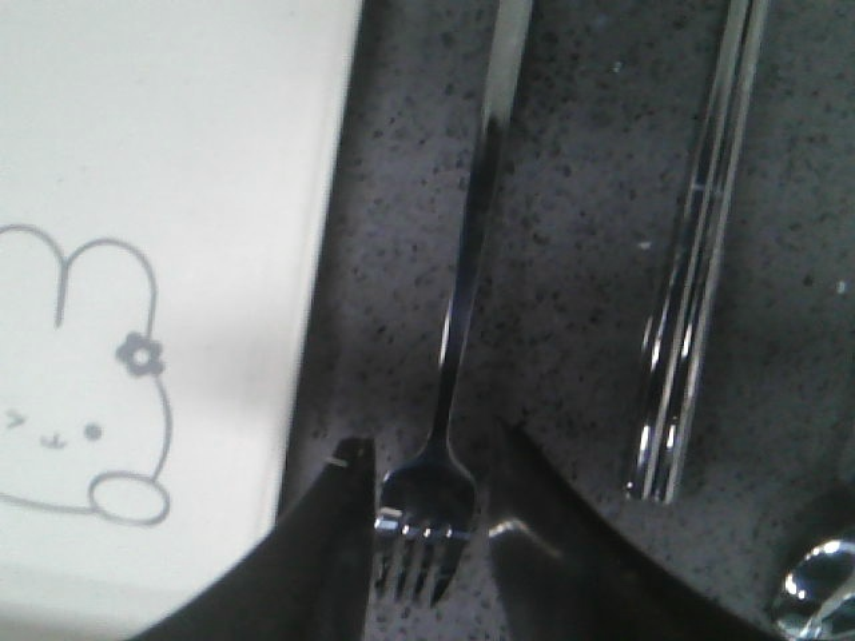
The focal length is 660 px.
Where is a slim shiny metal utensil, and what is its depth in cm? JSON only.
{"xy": [675, 337], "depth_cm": 17.2}
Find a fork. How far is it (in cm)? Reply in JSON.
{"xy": [425, 514], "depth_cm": 17.4}
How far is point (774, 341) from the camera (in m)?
0.174
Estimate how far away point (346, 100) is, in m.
0.160
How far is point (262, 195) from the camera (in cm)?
16.4
